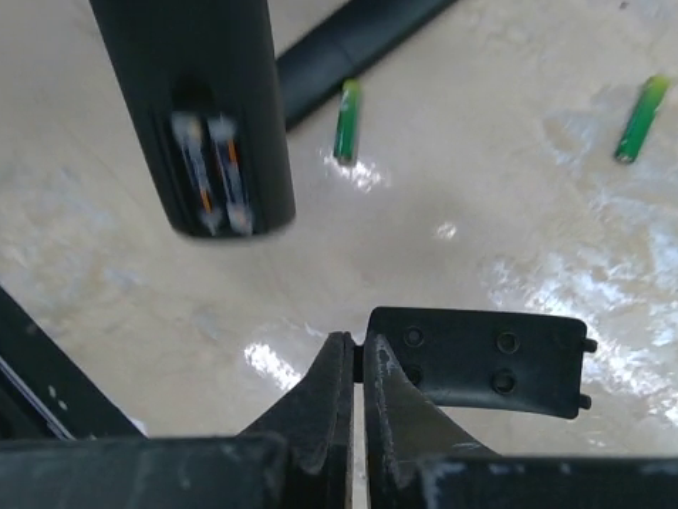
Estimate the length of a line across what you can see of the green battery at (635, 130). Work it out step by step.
Actual span ≈ 4.6 cm
Edge pixels: (622, 161), (660, 75)
Span in the image = sqrt((660 - 622)^2 + (161 - 75)^2) = 94 px
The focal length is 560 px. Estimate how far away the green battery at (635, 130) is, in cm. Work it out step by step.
Depth = focal length * actual span / span in the image = 560 * 4.6 / 94 = 27.4 cm
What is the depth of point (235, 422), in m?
0.295
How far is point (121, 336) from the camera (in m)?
0.319
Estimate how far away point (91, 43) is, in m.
0.361
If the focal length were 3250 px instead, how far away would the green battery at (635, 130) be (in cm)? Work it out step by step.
Depth = focal length * actual span / span in the image = 3250 * 4.6 / 94 = 159.0 cm
